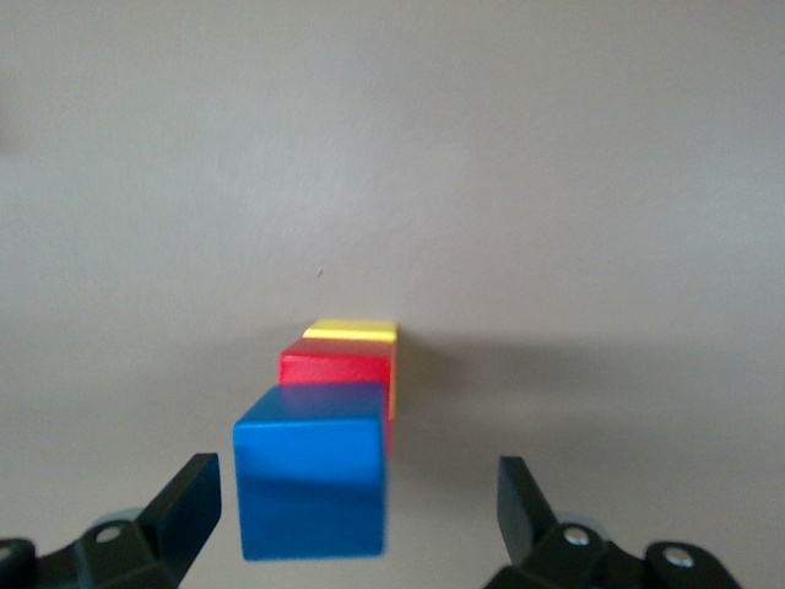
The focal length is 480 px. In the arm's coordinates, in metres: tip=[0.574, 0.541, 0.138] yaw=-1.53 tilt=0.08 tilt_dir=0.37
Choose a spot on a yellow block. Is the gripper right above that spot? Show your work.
Yellow block: at (325, 328)
Going straight down, the gripper lands at: (364, 469)
Offset right in the image ≈ -0.030 m
Offset up in the image ≈ 0.038 m
Image right, in the arm's axes = (cos(yaw), sin(yaw)) = (cos(-1.53), sin(-1.53)) = (0.041, -0.999)
Image up, in the arm's axes = (-sin(yaw), cos(yaw)) = (0.999, 0.041)
Move = offset right × image right + offset up × image up = -0.030 × (0.041, -0.999) + 0.038 × (0.999, 0.041) = (0.037, 0.032) m
Goal = tip + move = (0.574, 0.541) + (0.037, 0.032) = (0.611, 0.573) m
Length of the move = √(0.037² + 0.032²) = 0.049 m
Lined up (within 0.02 m)? 0.049 ≥ 0.02, so no
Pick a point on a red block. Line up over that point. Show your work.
Red block: at (309, 361)
Going straight down, the gripper lands at: (364, 469)
Offset right in the image ≈ -0.027 m
Offset up in the image ≈ 0.030 m
Image right, in the arm's axes = (cos(yaw), sin(yaw)) = (cos(-1.53), sin(-1.53)) = (0.041, -0.999)
Image up, in the arm's axes = (-sin(yaw), cos(yaw)) = (0.999, 0.041)
Move = offset right × image right + offset up × image up = -0.027 × (0.041, -0.999) + 0.030 × (0.999, 0.041) = (0.029, 0.028) m
Goal = tip + move = (0.574, 0.541) + (0.029, 0.028) = (0.603, 0.569) m
Length of the move = √(0.029² + 0.028²) = 0.040 m
Already lined up (within 0.02 m)? 0.040 ≥ 0.02, so no
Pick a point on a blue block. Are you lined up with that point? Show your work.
Blue block: at (309, 442)
Going straight down, the gripper lands at: (364, 469)
Offset right in the image ≈ -0.015 m
Offset up in the image ≈ 0.015 m
Image right, in the arm's axes = (cos(yaw), sin(yaw)) = (cos(-1.53), sin(-1.53)) = (0.041, -0.999)
Image up, in the arm's axes = (-sin(yaw), cos(yaw)) = (0.999, 0.041)
Move = offset right × image right + offset up × image up = -0.015 × (0.041, -0.999) + 0.015 × (0.999, 0.041) = (0.014, 0.016) m
Goal = tip + move = (0.574, 0.541) + (0.014, 0.016) = (0.588, 0.557) m
Length of the move = √(0.014² + 0.016²) = 0.021 m
Lined up (within 0.02 m)? 0.021 ≥ 0.02, so no
